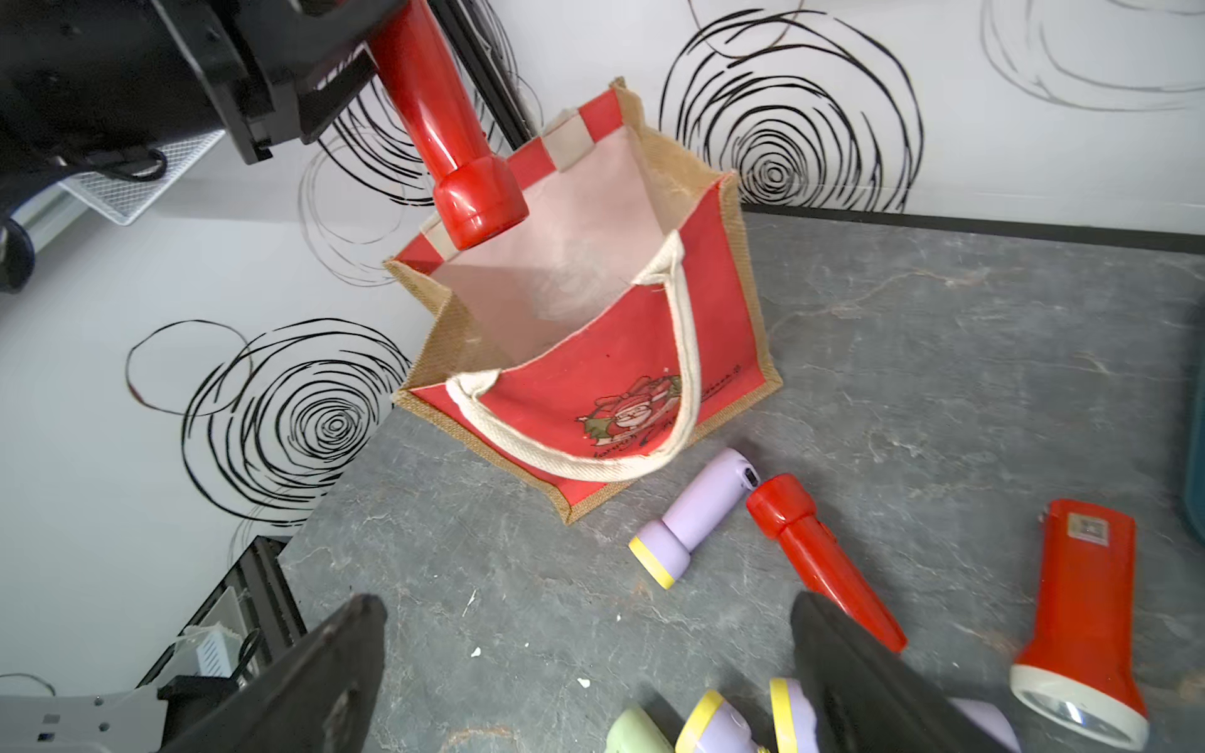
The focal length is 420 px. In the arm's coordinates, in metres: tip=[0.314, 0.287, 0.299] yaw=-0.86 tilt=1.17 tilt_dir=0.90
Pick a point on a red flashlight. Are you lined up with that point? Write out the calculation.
Red flashlight: at (780, 506)
Spot straight below the gripper: (750, 698)
Gap right in the image ≈ 0.051 m
Gap up in the image ≈ 0.108 m
Image right, in the arm's axes = (cos(yaw), sin(yaw)) = (cos(-0.86), sin(-0.86)) = (0.652, -0.758)
Image up, in the arm's axes = (-sin(yaw), cos(yaw)) = (0.758, 0.652)
Move = gap right × image right + gap up × image up = 0.051 × (0.652, -0.758) + 0.108 × (0.758, 0.652) = (0.115, 0.032) m
Target = tip + move = (0.314, 0.287) + (0.115, 0.032) = (0.429, 0.319) m
Length of the move = √(0.115² + 0.032²) = 0.119 m
Lined up (within 0.02 m)? 0.119 ≥ 0.02, so no
